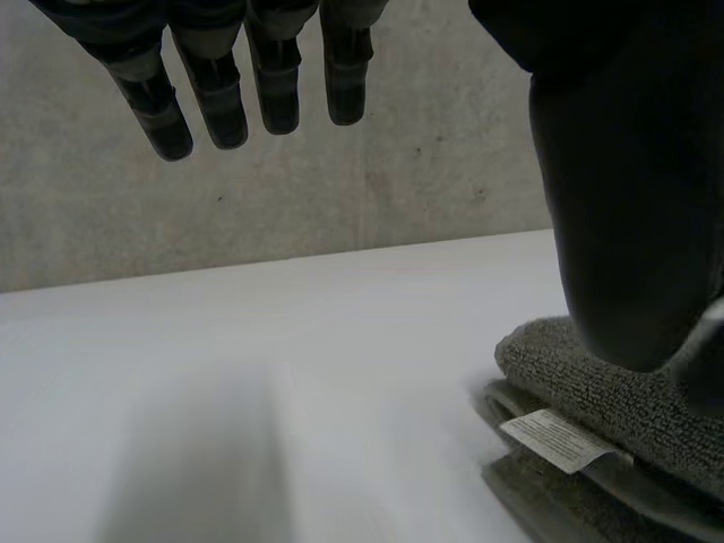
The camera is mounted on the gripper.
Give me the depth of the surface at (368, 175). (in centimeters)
Approx. 69.0 cm

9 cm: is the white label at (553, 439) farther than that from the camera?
Yes

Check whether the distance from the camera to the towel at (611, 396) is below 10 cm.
No

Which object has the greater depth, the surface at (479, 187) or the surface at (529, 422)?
The surface at (479, 187)

